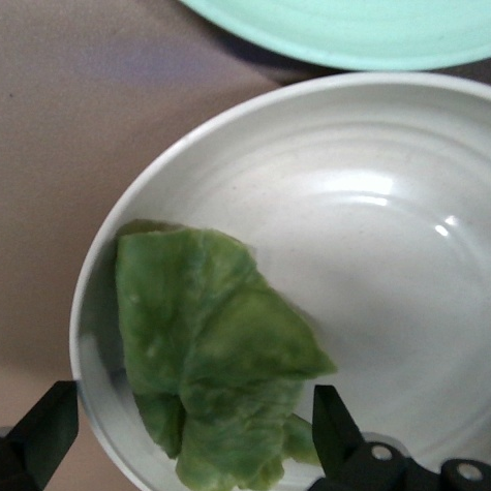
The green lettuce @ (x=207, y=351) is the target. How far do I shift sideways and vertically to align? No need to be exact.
right 1 centimetre / up 3 centimetres
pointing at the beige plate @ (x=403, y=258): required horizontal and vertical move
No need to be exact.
right 8 centimetres / up 6 centimetres
